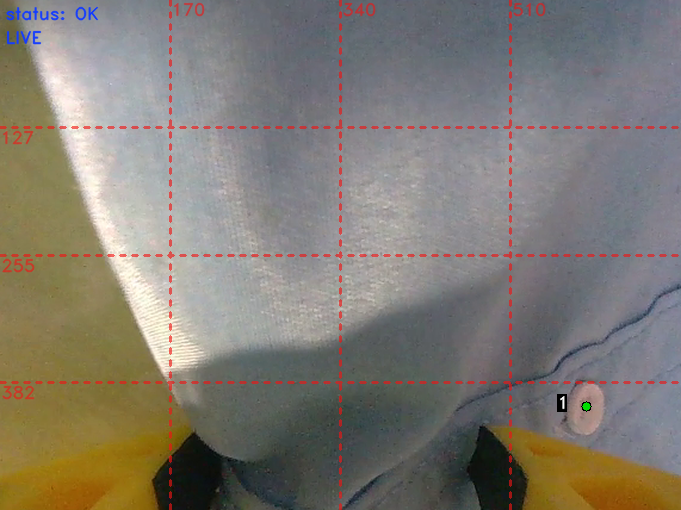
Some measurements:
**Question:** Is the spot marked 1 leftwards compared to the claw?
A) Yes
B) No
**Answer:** B

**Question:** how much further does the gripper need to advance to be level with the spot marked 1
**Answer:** 1.6 cm.

